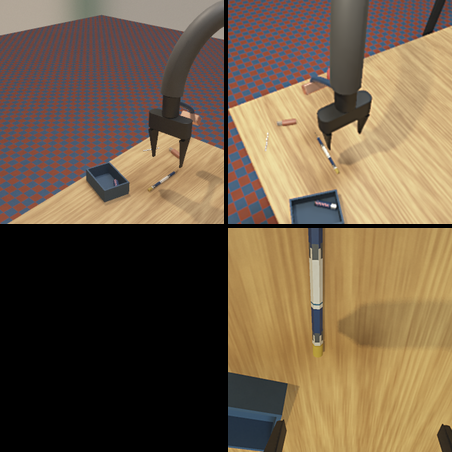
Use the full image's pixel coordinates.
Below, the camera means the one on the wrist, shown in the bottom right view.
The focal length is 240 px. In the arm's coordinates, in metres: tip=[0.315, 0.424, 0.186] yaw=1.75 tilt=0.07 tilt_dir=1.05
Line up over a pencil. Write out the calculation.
Pencil: pixel (316, 287)
Going straight down, the gripper lands at: (351, 322)
Offset right in the picture ≈ -0.026 m
Offset up in the picture ≈ 0.034 m
Picture right, in the arm's axes = (cos(yaw), sin(yaw)) = (cos(1.75), sin(1.75)) = (-0.178, 0.984)
Picture up, in the arm's axes = (-sin(yaw), cos(yaw)) = (-0.984, -0.178)
Move = offset right · picture right + offset up · picture up = -0.026 · (-0.178, 0.984) + 0.034 · (-0.984, -0.178) = (-0.029, -0.032) m
Goal = tip + move = (0.315, 0.424) + (-0.029, -0.032) = (0.286, 0.392) m
Distance to move = √((-0.029)² + (-0.032)²) = 0.043 m
Lined up to begin with (within 0.02 m)? 0.043 ≥ 0.02, so no
